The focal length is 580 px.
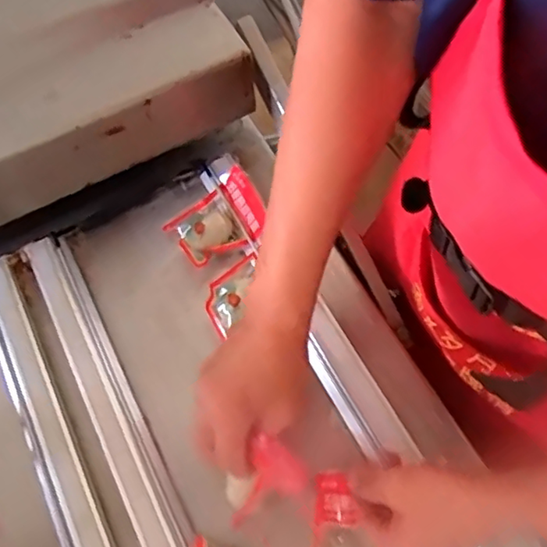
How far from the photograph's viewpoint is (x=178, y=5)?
639mm

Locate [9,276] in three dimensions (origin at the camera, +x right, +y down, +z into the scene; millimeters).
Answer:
(-301, 2, 651)

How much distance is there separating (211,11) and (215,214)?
0.752 feet

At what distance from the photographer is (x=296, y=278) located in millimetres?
439

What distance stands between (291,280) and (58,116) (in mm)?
327

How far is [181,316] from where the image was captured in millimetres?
655

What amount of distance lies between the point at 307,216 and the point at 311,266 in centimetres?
3.8

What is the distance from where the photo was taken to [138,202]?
28.33 inches

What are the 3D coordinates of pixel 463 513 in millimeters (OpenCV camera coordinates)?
(124, 156, 391)

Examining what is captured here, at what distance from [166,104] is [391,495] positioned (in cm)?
44.1

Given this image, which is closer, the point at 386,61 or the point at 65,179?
the point at 386,61

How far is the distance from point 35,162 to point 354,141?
0.351 m

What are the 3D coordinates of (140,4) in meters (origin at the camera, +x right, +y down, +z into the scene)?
(-0.148, -0.301, 0.631)

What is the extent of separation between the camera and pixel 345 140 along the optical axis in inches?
16.42

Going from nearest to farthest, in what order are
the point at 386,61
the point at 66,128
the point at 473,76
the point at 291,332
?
the point at 473,76 < the point at 386,61 < the point at 291,332 < the point at 66,128

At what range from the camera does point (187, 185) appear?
0.729 m

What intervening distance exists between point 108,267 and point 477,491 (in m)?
0.471

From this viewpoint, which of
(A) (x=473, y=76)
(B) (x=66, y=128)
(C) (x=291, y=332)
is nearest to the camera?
(A) (x=473, y=76)

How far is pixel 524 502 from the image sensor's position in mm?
374

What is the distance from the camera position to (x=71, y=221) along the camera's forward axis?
68.5 centimetres

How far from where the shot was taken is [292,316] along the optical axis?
0.440m

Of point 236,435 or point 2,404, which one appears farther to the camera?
point 2,404

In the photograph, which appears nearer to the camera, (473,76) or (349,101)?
(473,76)
